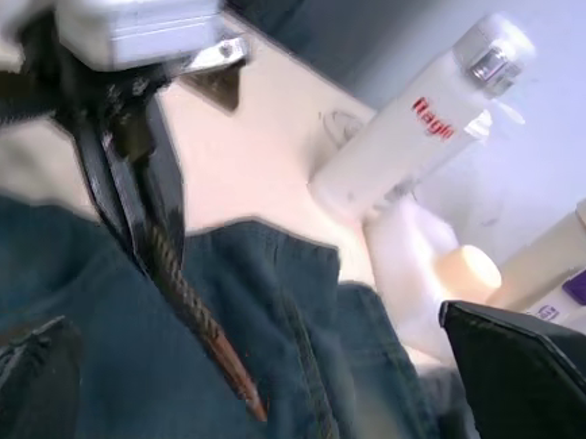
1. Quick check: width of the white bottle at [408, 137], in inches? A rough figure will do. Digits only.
3
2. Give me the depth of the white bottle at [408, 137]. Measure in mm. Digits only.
458
